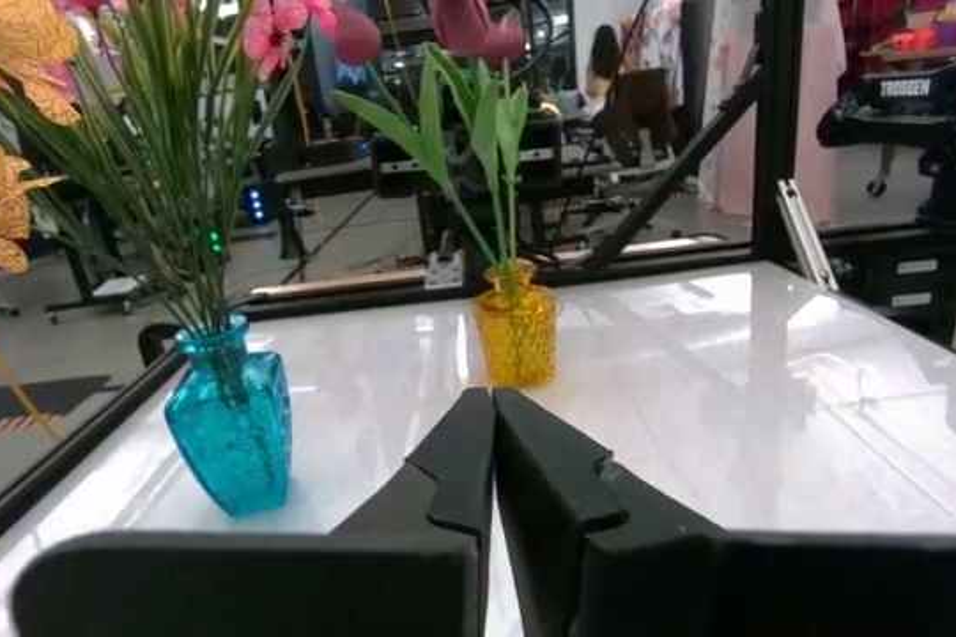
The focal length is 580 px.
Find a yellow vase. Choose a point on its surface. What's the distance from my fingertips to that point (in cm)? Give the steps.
Where the fingertips would meet: at (491, 424), depth ~ 11.0 cm
Yellow vase: at (514, 308), depth ~ 49.9 cm
Forward = object depth - fingertip depth = 49.9 - 11.0 = 38.9 cm
Right of the fingertips ~ 5.6 cm
Down from the fingertips ~ -3.3 cm
Straight-line distance = sqrt(forward**2 + right**2 + down**2) = sqrt(38.9**2 + 5.6**2 + (-3.3)**2) = 39.4 cm
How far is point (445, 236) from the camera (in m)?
0.86
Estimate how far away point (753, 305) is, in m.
0.61
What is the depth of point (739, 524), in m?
0.32
